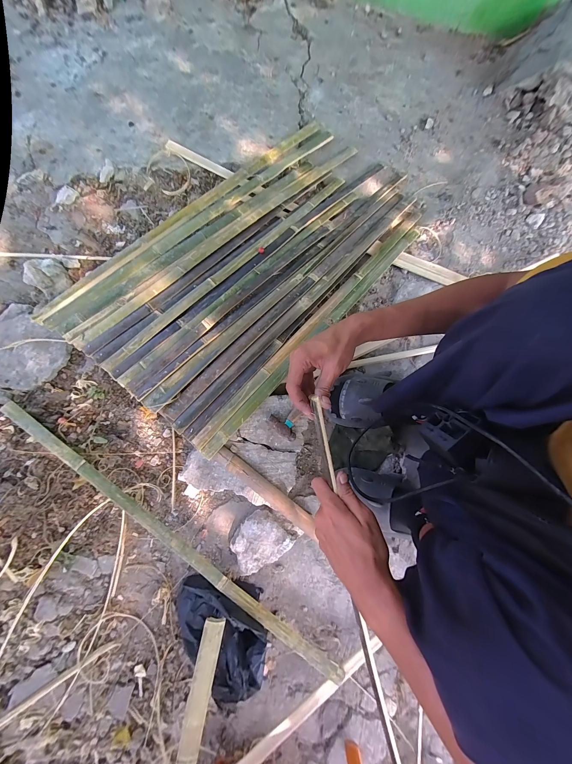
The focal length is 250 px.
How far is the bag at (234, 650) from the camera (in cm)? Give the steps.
Edges: (206, 579), (219, 706)
Real size ~ 26.4 cm
Size in pixels = sqrt((219 - 206)**2 + (706 - 579)**2) = 128 px
Depth = focal length * real size / size in pixels = 250 * 26.4 / 128 = 51.6 cm
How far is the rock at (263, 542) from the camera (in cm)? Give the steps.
Edges: (239, 573), (294, 529)
Real size ~ 15.9 cm
Size in pixels = sqrt((294 - 239)**2 + (573 - 529)**2) = 70 px
Depth = focal length * real size / size in pixels = 250 * 15.9 / 70 = 56.8 cm
